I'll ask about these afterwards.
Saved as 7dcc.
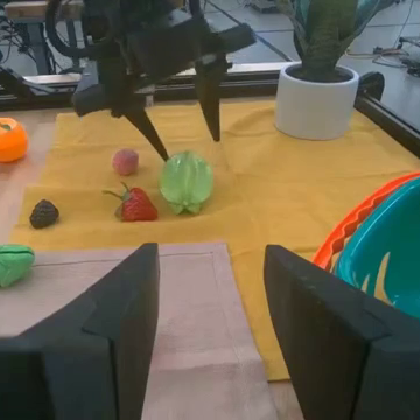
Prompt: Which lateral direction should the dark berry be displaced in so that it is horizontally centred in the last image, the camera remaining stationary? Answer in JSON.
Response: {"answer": "right"}

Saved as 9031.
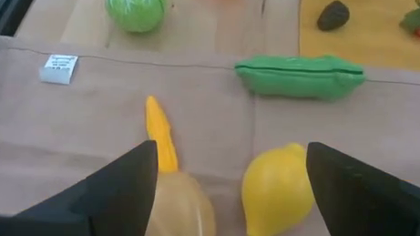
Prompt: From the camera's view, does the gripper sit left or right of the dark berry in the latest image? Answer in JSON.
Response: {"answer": "left"}

